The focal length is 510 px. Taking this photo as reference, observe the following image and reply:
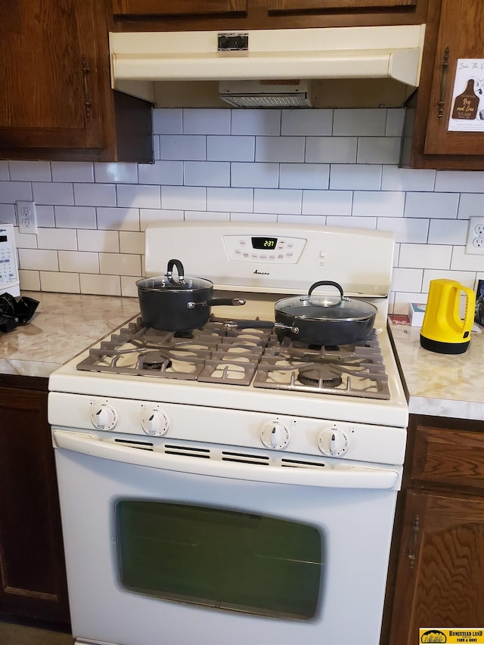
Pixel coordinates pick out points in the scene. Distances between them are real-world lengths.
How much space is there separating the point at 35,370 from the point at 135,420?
0.32 m

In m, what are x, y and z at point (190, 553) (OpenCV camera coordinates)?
(-0.12, 0.55, 1.22)

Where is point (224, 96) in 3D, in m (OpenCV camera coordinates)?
(-0.05, -0.64, 1.45)

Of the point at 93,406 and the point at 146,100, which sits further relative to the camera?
the point at 146,100

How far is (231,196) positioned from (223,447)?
36.2 inches

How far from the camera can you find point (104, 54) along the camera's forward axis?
4.45 feet

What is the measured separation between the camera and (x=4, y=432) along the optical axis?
4.41ft

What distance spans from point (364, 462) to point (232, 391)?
1.01ft

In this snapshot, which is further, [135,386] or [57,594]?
[57,594]

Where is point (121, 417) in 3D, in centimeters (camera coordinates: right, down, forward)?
(-27, 21, 113)

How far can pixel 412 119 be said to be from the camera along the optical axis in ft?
4.40

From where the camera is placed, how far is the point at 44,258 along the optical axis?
189 cm

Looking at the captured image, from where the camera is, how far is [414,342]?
1.41 metres

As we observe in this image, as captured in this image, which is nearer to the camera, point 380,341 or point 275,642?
point 275,642

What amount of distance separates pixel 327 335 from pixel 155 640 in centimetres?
87

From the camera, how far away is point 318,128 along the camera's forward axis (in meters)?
1.61

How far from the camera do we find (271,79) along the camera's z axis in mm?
1247

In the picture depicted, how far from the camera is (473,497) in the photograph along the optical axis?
3.71ft

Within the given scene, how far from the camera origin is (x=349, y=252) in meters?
1.53

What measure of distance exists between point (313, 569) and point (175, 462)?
394mm

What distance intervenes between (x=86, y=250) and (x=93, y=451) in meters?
0.93
